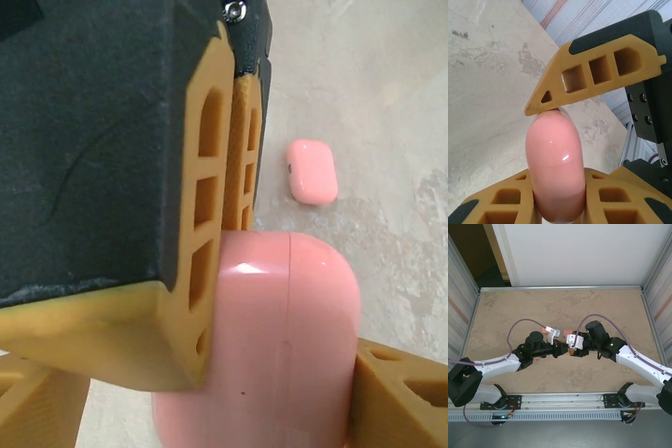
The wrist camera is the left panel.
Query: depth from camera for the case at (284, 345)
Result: 2.7 inches
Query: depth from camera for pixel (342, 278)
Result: 2.8 inches
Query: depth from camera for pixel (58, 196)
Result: 1.7 inches
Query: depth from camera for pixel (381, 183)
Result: 15.0 inches
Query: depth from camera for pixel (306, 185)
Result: 12.4 inches
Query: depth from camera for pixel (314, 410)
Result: 2.9 inches
